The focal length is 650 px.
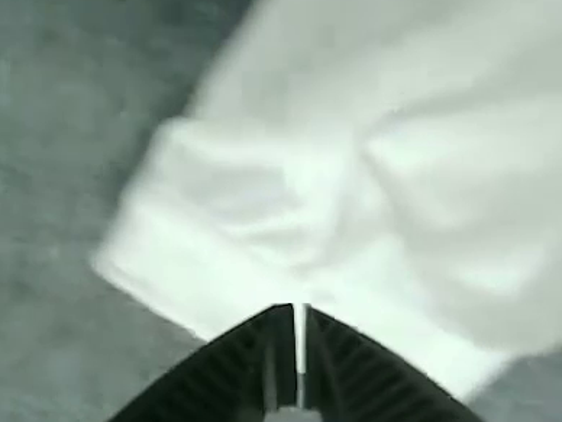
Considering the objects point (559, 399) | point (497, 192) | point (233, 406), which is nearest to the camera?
point (233, 406)

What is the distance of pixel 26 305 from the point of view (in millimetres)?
221

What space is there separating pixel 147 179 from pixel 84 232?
0.093 ft

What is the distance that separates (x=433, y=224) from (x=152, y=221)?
85 millimetres

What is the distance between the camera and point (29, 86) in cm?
19.7

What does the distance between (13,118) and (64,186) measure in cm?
2.4

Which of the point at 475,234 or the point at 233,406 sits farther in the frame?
the point at 475,234

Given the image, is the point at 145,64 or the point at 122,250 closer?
the point at 145,64

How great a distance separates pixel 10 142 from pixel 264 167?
78 millimetres

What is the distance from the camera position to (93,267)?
0.21 meters

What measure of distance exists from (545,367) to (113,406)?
0.474 feet

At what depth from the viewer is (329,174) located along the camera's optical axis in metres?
0.19

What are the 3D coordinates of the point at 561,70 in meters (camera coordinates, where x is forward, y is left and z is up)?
(0.168, -0.074, 0.037)

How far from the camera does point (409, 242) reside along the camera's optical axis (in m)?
0.19

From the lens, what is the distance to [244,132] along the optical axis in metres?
0.19

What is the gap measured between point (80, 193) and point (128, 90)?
3.6 cm

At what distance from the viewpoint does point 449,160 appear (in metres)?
0.18

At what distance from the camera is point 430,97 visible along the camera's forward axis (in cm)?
17.6

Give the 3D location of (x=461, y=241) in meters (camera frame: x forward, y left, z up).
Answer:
(0.190, -0.053, -0.009)

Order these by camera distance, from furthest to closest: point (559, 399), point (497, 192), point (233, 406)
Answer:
point (559, 399) → point (497, 192) → point (233, 406)

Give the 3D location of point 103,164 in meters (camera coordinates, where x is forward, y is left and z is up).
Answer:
(0.201, 0.053, 0.014)

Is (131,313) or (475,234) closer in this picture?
(475,234)

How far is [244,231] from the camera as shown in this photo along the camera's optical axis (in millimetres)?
200
